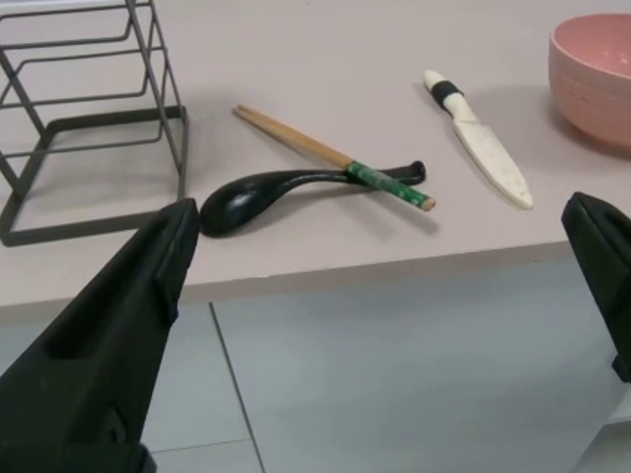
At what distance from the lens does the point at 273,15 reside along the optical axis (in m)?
0.66

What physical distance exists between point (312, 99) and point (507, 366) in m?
0.30

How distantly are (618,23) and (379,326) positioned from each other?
337 millimetres

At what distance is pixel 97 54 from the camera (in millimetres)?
581

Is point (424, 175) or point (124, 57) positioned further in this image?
point (124, 57)

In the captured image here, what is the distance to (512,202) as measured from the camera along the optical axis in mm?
333

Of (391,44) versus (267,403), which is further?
(391,44)

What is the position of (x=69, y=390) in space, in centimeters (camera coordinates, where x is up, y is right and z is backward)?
(-2.3, -3.6, -7.4)

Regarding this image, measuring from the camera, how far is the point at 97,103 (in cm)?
47.9

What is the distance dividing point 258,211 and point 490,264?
0.497 ft

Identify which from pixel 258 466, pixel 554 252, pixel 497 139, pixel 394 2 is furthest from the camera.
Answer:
pixel 394 2

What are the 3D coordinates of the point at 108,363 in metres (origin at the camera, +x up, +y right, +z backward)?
(-0.020, -0.033, -0.081)

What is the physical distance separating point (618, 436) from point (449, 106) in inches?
28.88

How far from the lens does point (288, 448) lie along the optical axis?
0.47 metres

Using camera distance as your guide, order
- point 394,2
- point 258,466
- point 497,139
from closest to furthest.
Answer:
point 497,139 < point 258,466 < point 394,2

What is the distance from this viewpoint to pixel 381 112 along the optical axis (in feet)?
1.44

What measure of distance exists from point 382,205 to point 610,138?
183 millimetres

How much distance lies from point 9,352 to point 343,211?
0.24 metres

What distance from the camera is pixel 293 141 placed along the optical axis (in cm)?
38.6

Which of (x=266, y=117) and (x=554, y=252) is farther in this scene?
(x=266, y=117)

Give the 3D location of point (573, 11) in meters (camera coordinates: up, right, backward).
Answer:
(0.302, 0.345, -0.633)

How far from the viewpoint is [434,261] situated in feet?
0.98

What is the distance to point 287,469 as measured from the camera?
504 mm
